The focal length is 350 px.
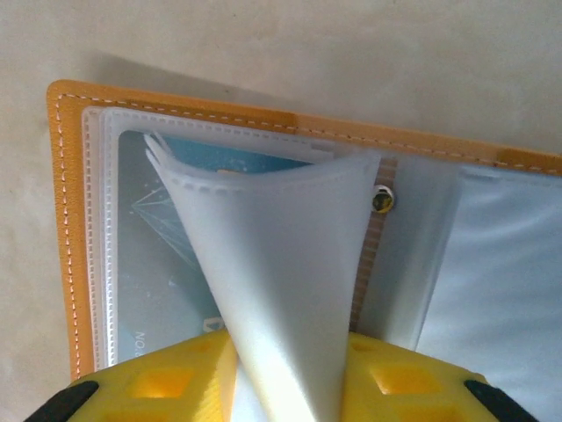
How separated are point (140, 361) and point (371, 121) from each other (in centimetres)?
7.1

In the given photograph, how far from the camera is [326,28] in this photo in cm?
7.4

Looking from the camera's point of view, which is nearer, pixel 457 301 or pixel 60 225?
pixel 457 301

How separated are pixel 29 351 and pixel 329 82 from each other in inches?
5.15

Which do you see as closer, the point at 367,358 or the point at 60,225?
the point at 367,358

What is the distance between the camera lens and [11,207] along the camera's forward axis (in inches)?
4.09

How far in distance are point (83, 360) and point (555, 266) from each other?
0.420 ft

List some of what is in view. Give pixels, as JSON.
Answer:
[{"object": "clear sleeve", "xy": [272, 264]}]

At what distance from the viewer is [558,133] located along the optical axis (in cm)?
7.0

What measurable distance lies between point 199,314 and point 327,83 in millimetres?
65

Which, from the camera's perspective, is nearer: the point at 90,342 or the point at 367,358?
the point at 367,358

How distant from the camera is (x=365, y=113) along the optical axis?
3.04 inches

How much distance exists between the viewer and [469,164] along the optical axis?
7.3cm

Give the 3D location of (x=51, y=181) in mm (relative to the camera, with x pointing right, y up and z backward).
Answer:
(-66, 10, -98)

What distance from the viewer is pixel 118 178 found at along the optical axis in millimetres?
87

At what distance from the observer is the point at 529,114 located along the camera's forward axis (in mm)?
71

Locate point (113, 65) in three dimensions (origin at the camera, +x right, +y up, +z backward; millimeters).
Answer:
(-42, 37, -86)

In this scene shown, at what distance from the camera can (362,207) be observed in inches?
2.92
